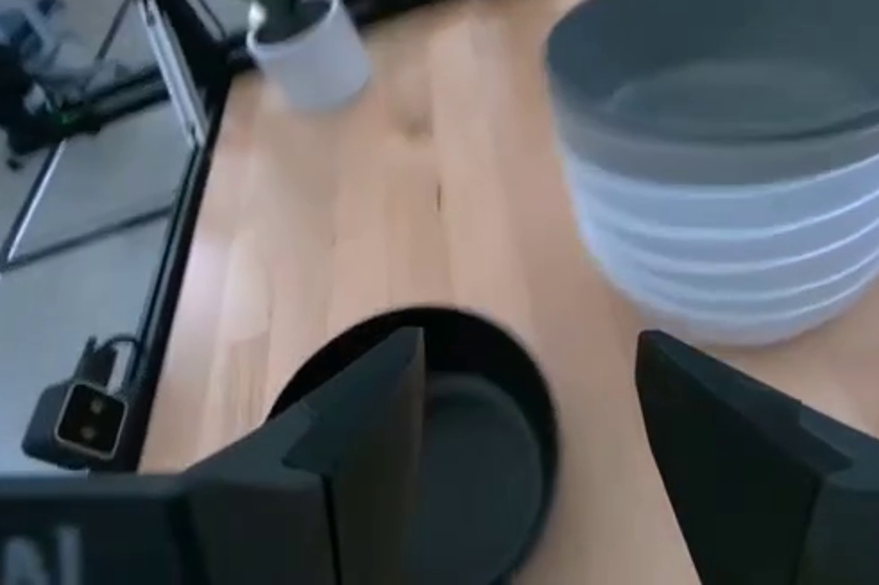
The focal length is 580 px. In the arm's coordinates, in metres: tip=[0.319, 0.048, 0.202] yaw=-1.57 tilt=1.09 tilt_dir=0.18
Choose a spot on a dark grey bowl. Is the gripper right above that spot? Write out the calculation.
Dark grey bowl: pixel (734, 49)
Where the gripper would land: (658, 583)
Error right in the image: about 0.091 m
Error up in the image: about 0.226 m
Image right, in the arm's axes = (cos(yaw), sin(yaw)) = (cos(-1.57), sin(-1.57)) = (0.001, -1.000)
Image up, in the arm's axes = (-sin(yaw), cos(yaw)) = (1.000, 0.001)
Move = error right * image right + error up * image up = 0.091 * (0.001, -1.000) + 0.226 * (1.000, 0.001) = (0.226, -0.091) m
Target = tip + move = (0.319, 0.048) + (0.226, -0.091) = (0.545, -0.043) m
Length of the move = sqrt(0.226^2 + (-0.091)^2) = 0.244 m
Lined up (within 0.02 m)? 0.244 >= 0.02, so no
